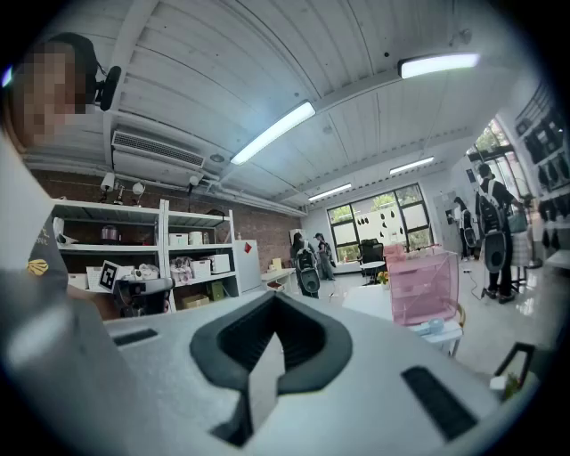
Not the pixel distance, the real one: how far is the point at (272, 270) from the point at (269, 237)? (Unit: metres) around 0.92 metres
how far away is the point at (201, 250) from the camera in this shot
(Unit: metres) around 2.05 metres
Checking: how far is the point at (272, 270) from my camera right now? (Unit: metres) around 3.51 metres
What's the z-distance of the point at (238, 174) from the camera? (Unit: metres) around 2.57 metres
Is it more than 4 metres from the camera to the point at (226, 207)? no
